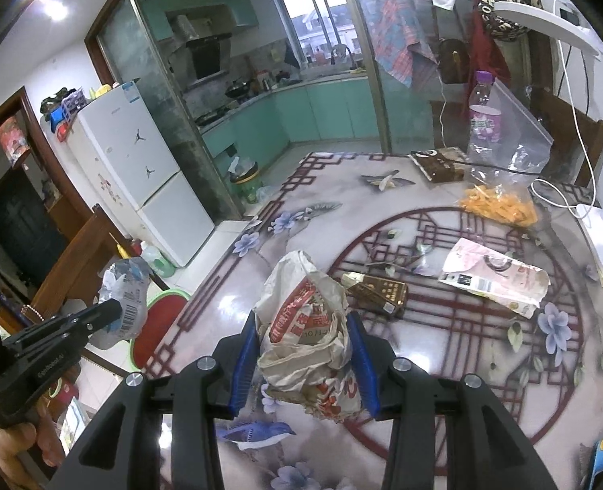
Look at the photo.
Query: am i right that the spot at pixel (249, 68) is further from camera than the spot at pixel (234, 104)
Format: JSON
Result: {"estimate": true}
Query: Next, the distance between the table @ (463, 368) and the point @ (303, 331). Answer in meters. Format: JSON
Result: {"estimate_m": 0.24}
Query: Check whether the table @ (463, 368) lies at a greater depth than the point @ (303, 331). Format: JSON
Result: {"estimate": true}
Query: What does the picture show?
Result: A black gripper with blue pads is at a crumpled white and red bag over a flower-patterned table, with a white fridge and a green kitchen behind.
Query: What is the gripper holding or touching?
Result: A crumpled white and red bag
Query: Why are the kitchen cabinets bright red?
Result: The kitchen cabinets are actually green, not red.
